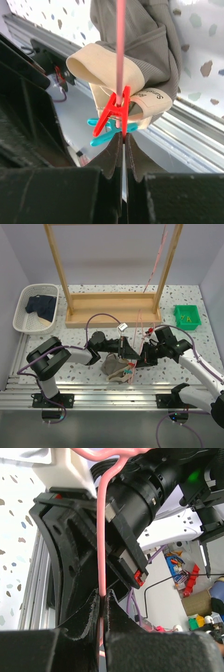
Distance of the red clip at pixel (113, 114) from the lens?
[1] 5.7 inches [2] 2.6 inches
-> [1] 5.7 inches
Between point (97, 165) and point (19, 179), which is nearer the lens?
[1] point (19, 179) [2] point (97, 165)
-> [1] point (19, 179)
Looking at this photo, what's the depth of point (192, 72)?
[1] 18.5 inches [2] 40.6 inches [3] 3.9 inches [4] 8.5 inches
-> [4] 8.5 inches
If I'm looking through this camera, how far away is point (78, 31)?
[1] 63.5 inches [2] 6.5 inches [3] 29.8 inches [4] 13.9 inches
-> [4] 13.9 inches
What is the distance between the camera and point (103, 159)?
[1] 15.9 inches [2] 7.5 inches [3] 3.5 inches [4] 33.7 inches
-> [3] 3.5 inches
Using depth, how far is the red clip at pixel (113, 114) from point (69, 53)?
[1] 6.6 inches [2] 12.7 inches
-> [2] 12.7 inches
